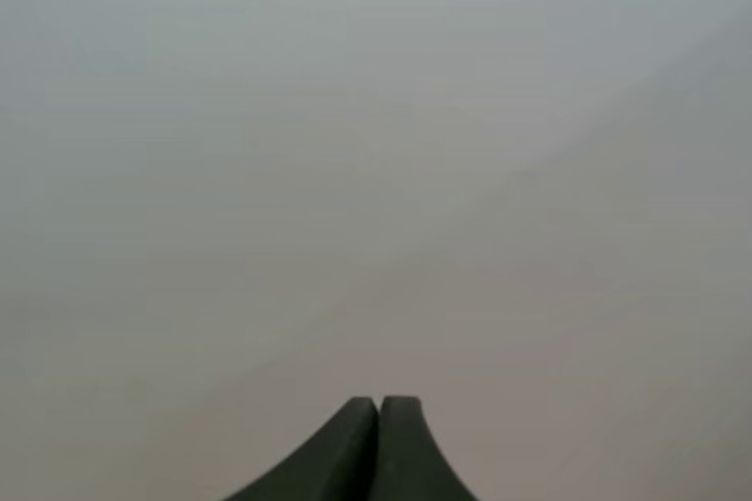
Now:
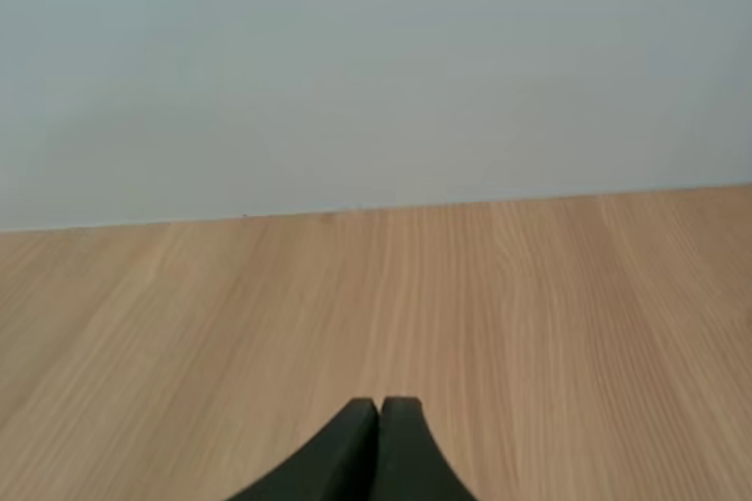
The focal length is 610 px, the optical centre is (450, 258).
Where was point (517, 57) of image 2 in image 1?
[486, 464]
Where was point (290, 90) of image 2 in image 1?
hidden
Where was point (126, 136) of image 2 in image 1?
[138, 500]
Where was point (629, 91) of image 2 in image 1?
[578, 490]
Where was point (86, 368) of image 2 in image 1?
out of view
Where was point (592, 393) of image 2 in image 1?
out of view
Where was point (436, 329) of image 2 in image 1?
out of view
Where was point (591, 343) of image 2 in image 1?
out of view
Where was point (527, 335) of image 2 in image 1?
out of view
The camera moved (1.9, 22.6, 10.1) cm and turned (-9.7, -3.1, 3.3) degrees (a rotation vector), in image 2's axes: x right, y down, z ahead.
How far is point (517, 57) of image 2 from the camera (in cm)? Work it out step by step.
In image 1: (486, 464)
Lens distortion: small
Without the rotation = (486, 464) rotated by (9.7, 3.1, -3.3) degrees = (526, 352)
Shift in y = 352 - 57 = 295 px
Pixels from centre = 352 - 258 = 94 px
Depth = (focal length * move down - pixels from centre * move ahead) / shift = (610 * 22.6 - 94 * 10.1) / 295 = (13786 - 949.4) / 295 = 12836.6 / 295 = 43.5 cm
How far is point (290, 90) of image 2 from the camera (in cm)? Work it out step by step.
In image 1: hidden, so can't triangulate
Depth ≈ 44.4 cm
